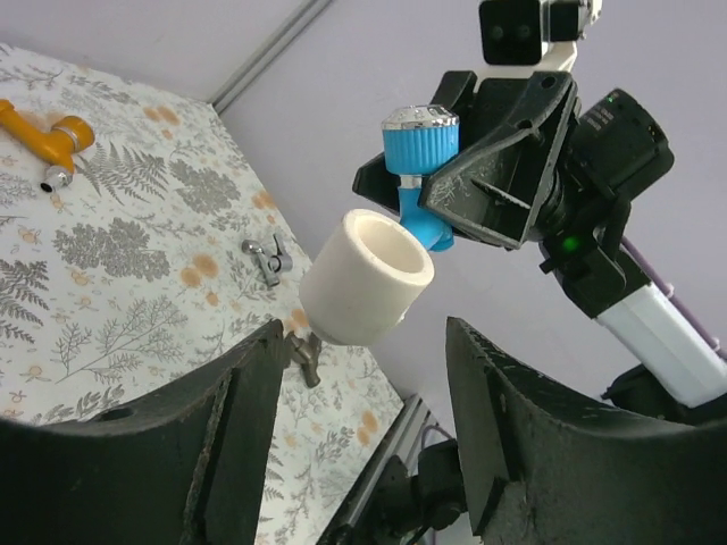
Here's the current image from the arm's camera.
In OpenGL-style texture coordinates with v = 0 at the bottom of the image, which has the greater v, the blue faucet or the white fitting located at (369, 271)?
the blue faucet
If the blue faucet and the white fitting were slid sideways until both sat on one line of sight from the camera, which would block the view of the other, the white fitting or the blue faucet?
the white fitting
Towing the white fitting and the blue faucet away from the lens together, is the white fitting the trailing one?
yes
